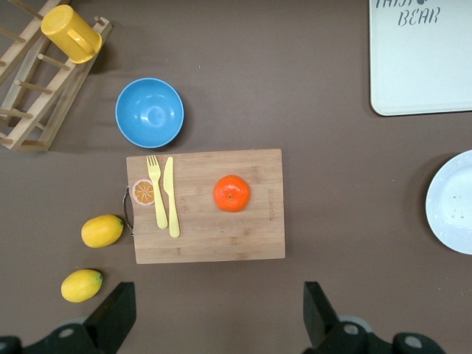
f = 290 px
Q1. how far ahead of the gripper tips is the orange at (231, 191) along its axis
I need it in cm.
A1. 39.1

